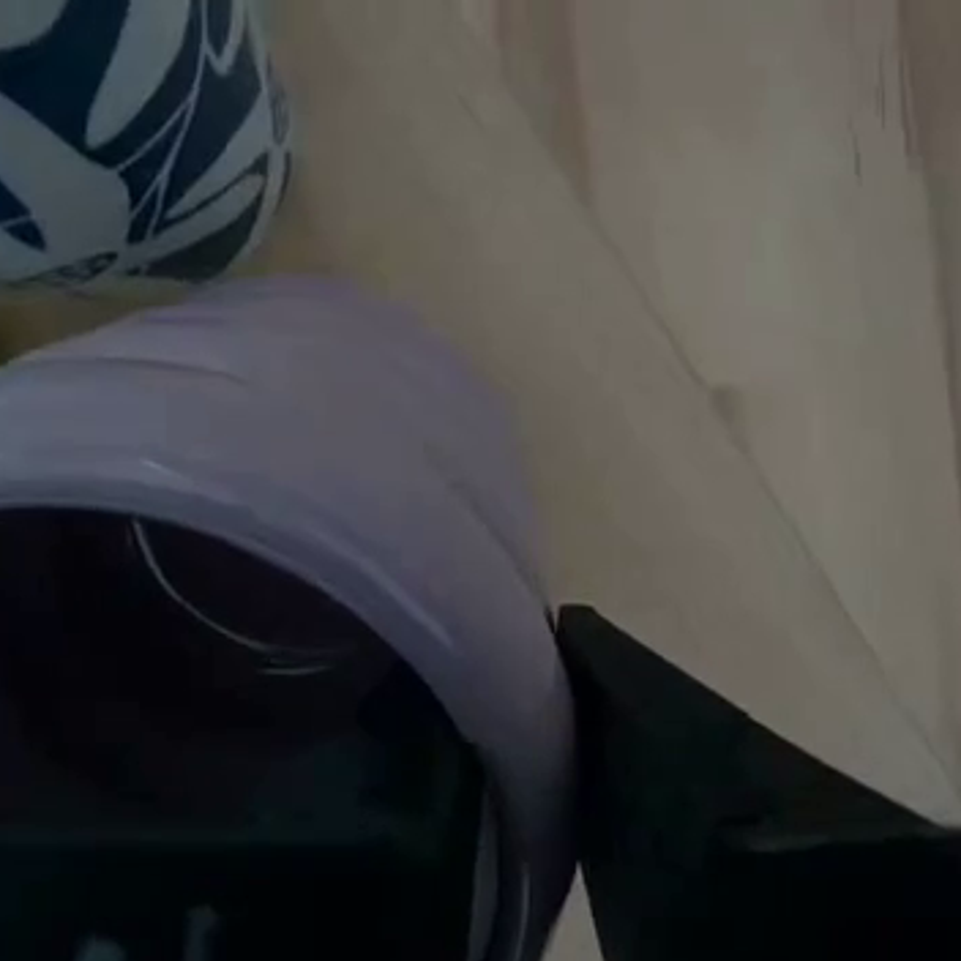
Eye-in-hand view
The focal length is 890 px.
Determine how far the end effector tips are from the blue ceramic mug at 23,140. Something like 3.5 in.
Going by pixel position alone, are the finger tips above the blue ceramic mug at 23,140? No.
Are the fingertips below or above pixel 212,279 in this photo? In the photo, the fingertips are below pixel 212,279.
